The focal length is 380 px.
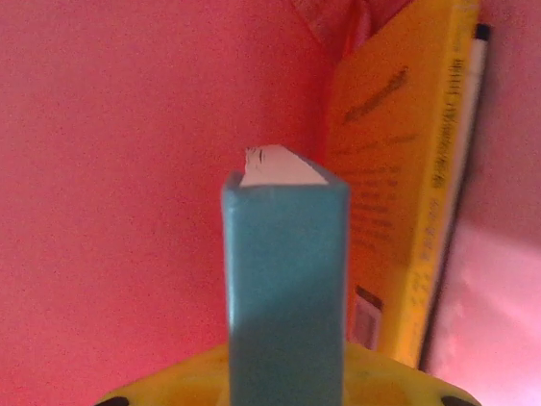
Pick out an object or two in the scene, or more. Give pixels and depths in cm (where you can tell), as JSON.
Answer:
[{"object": "teal book", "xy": [284, 270], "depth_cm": 4.8}, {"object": "yellow book", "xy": [390, 183]}]

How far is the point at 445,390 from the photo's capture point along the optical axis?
62 millimetres

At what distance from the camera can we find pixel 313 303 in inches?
1.90

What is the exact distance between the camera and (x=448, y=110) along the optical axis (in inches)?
6.21

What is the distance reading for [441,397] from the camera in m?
0.06

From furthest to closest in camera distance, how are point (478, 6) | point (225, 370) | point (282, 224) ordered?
point (478, 6) > point (225, 370) > point (282, 224)

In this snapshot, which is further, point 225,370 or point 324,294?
point 225,370

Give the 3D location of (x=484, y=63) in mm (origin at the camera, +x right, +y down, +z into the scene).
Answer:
(92, -60, 163)

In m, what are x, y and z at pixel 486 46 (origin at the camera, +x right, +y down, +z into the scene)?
(0.093, -0.067, 0.163)

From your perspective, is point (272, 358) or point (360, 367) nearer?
point (272, 358)

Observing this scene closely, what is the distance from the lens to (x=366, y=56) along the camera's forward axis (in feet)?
0.75

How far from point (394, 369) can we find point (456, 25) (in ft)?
0.48

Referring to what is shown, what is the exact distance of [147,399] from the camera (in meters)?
0.06

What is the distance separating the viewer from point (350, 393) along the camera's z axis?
6.7 centimetres

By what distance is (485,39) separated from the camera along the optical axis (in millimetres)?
163

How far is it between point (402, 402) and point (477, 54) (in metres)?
0.15
